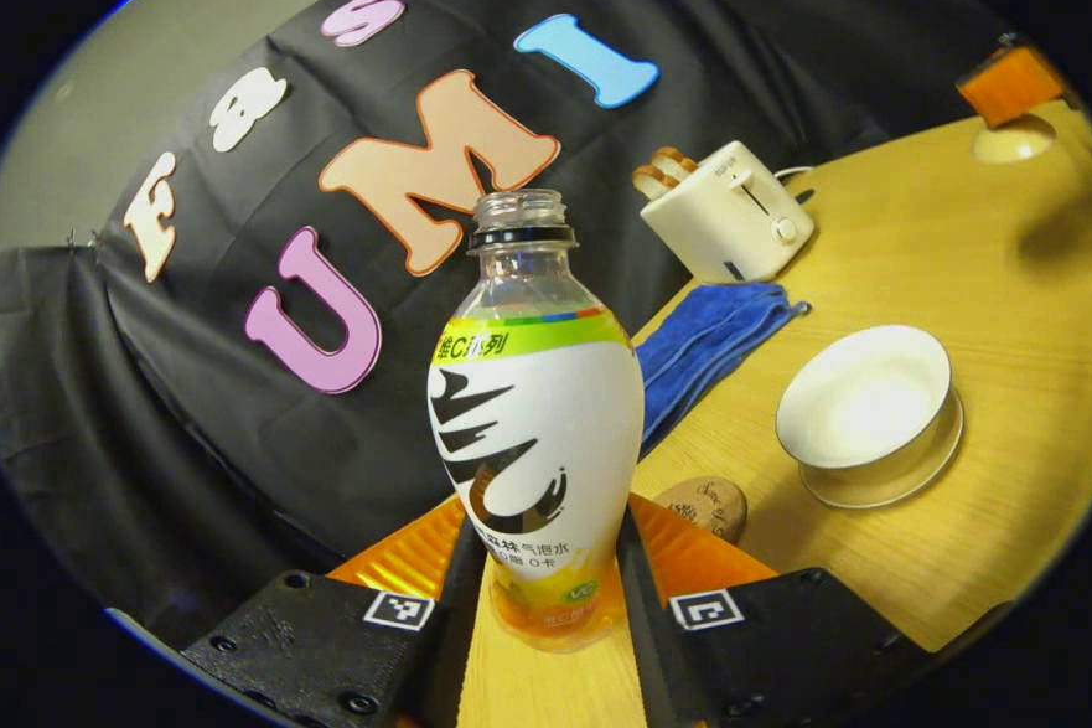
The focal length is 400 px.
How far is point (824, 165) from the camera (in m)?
0.576
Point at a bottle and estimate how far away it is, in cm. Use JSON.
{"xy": [533, 375], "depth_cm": 8.5}
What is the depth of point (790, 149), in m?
0.602
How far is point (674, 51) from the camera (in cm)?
57.0
